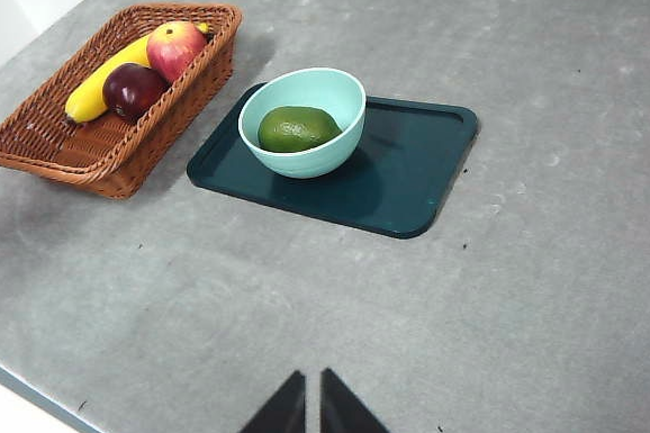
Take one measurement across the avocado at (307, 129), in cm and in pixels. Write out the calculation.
Physical size ≈ 7.6 cm
Opposite edges: (259, 129), (340, 129)
Size in pixels = 340 − 259 = 81 px
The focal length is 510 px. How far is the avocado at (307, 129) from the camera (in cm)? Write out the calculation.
Distance = focal length × physical size / size in pixels = 510 × 7.6 / 81 = 47.9 cm
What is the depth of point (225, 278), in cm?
44.5
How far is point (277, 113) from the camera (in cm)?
47.8
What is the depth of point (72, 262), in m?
0.499
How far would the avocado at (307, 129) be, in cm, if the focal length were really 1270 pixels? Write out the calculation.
Distance = focal length × physical size / size in pixels = 1270 × 7.6 / 81 = 119.2 cm
